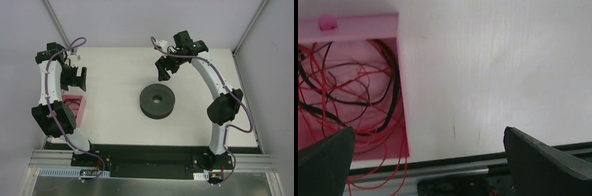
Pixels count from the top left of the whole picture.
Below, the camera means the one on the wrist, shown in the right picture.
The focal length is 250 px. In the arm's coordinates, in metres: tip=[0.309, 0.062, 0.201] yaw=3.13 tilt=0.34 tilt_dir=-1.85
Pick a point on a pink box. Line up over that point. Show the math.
Pink box: at (356, 28)
Spot straight below the gripper: (416, 35)
Offset right in the image: about -0.060 m
Offset up in the image: about 0.024 m
Image right, in the arm's axes = (cos(yaw), sin(yaw)) = (cos(3.13), sin(3.13)) = (-1.000, 0.012)
Image up, in the arm's axes = (-sin(yaw), cos(yaw)) = (-0.012, -1.000)
Move = offset right * image right + offset up * image up = -0.060 * (-1.000, 0.012) + 0.024 * (-0.012, -1.000) = (0.060, -0.025) m
Goal = tip + move = (0.309, 0.062) + (0.060, -0.025) = (0.369, 0.037) m
Length of the move = sqrt(0.060^2 + (-0.025)^2) = 0.065 m
Lined up to begin with (within 0.02 m)? 0.065 >= 0.02, so no
